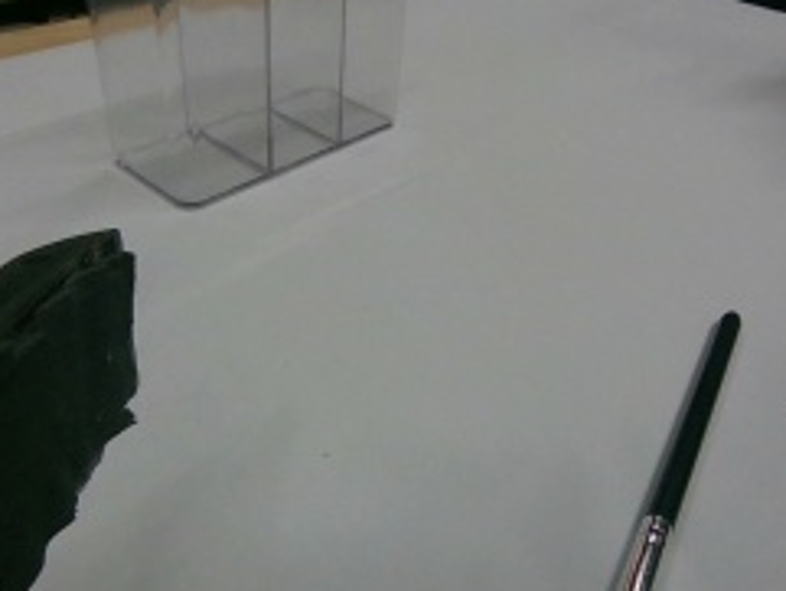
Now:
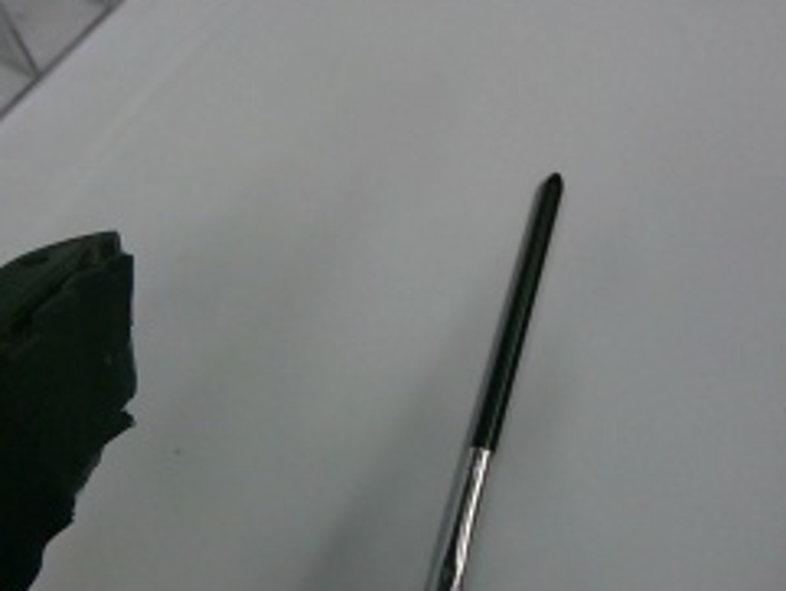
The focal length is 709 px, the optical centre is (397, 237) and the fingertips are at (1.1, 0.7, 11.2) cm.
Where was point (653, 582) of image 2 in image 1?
out of view
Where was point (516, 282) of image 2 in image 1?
[694, 391]
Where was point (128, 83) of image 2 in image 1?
[339, 195]
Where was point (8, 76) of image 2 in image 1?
[246, 170]
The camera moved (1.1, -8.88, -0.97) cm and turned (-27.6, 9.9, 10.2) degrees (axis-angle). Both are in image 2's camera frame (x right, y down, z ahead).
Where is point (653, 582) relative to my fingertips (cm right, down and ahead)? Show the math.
In image 1: out of view, so can't triangulate
Estimated depth ≈ 19.1 cm
Right of the camera = (x - centre x) * depth / focal length = (653 - 397) * 19.1 / 709 = 6.9 cm
Down from the camera = (y - centre y) * depth / focal length = (582 - 237) * 19.1 / 709 = 9.3 cm
From the fingertips = (right, down, depth) - fingertips = (6.9, 9.3, 19.1) - (1.1, 0.7, 11.2) = (5.8, 8.6, 7.9) cm
Between the fingers? no
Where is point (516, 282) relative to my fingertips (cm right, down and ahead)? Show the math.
In image 1: (694, 391)
Lens distortion: small
With the camera's turn undone = (694, 391) rotated by (27.6, -9.9, -10.2) degrees = (554, 1)
Parallax in y = 1 - 282 = -281 px
Pixels from centre = 1 - 237 = -236 px
Depth = (focal length * move down - pixels from centre * move ahead) / parallax = (709 * (-8.88) - (-236) * (-0.97)) / (-281) = (-6295.92 - 228.92) / (-281) = -6524.84 / (-281) = 23.2 cm
Right of the camera = (x - centre x) * depth / focal length = (516 - 397) * 23.2 / 709 = 3.9 cm
Down from the camera = (y - centre y) * depth / focal length = (282 - 237) * 23.2 / 709 = 1.5 cm
From the fingertips = (right, down, depth) - fingertips = (3.9, 1.5, 23.2) - (1.1, 0.7, 11.2) = (2.8, 0.8, 12.0) cm
Between the fingers? no
